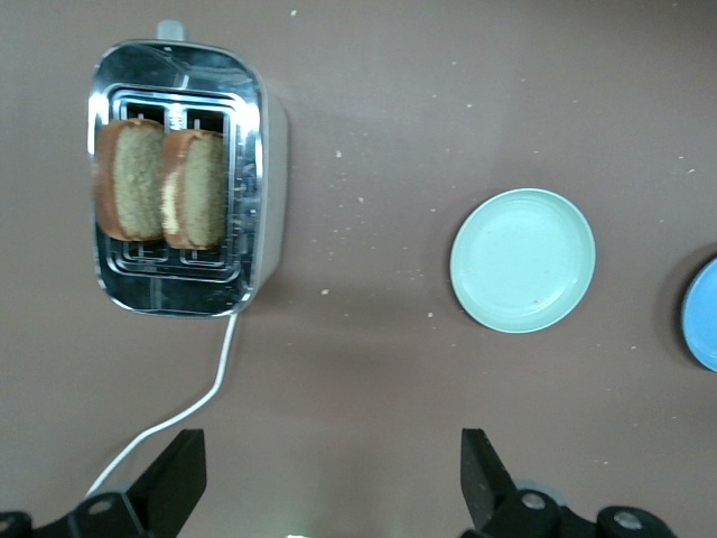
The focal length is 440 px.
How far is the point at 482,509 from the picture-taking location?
0.122m

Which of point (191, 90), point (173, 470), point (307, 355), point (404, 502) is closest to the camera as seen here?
point (173, 470)

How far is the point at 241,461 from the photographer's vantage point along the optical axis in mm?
646

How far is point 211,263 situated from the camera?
16.01 inches

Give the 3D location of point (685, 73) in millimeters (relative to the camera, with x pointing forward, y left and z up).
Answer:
(566, -424, 263)

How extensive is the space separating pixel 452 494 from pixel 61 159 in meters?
0.731

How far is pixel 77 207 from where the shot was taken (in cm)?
56.5

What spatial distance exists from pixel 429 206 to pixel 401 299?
0.134m

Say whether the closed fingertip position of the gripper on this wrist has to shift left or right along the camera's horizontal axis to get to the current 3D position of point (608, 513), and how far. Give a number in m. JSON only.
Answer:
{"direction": "right", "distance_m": 0.067}

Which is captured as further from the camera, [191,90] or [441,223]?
[441,223]

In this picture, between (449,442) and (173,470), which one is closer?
(173,470)

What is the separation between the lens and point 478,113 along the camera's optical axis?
56.5cm

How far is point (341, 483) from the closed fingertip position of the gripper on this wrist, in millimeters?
560

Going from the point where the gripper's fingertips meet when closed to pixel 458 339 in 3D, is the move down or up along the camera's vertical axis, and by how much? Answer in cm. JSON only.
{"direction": "down", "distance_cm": 3.1}

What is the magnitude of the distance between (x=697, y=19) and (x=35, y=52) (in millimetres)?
831

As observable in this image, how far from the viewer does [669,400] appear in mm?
658

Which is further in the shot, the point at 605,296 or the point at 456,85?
the point at 605,296

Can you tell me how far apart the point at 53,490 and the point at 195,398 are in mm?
264

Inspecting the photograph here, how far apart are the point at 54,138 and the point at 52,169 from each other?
0.130ft

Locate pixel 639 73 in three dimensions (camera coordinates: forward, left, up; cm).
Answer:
(56.4, -36.3, 26.3)

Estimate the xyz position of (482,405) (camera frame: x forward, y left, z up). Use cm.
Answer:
(64.6, -17.9, -19.6)

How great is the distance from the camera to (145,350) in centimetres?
60.5

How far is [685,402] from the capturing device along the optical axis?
2.167ft

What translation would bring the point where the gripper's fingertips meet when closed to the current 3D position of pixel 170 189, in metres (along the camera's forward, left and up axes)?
(0.179, 0.142, 0.129)

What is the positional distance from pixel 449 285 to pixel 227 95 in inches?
14.73

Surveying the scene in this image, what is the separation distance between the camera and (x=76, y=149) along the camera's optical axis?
55.1cm

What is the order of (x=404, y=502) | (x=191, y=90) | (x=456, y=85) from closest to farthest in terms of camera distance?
(x=191, y=90) < (x=456, y=85) < (x=404, y=502)
